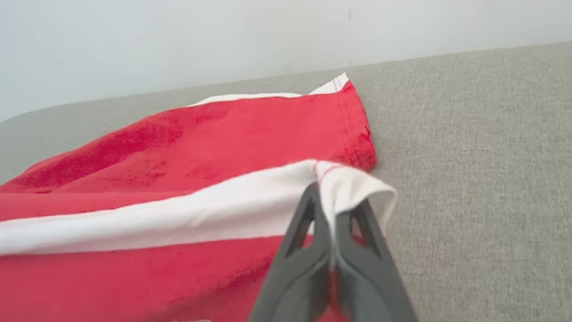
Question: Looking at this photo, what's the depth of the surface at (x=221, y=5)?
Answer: Depth: 63.9 cm.

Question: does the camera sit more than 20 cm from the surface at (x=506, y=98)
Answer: Yes.

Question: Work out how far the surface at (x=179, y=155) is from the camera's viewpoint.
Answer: That's 34.6 cm.

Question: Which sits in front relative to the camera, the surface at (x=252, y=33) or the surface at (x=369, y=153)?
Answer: Going with the surface at (x=369, y=153).

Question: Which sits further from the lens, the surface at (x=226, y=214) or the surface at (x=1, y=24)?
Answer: Probably the surface at (x=1, y=24).

